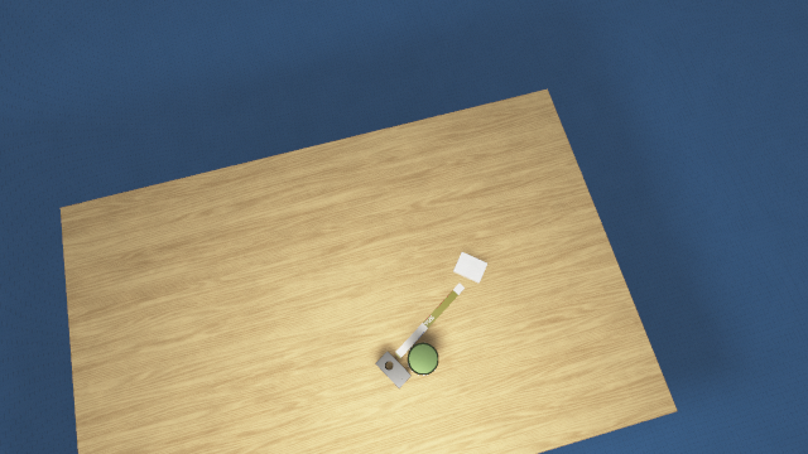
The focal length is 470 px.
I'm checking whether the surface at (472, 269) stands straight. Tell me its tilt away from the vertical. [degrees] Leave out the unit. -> 89
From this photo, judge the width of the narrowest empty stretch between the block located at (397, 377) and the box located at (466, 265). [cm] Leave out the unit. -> 24
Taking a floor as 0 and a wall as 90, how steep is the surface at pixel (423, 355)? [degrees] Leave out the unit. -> 0
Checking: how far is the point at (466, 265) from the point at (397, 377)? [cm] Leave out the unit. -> 31
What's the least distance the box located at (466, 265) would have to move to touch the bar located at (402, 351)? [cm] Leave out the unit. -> 2
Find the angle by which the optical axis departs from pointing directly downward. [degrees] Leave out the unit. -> 16
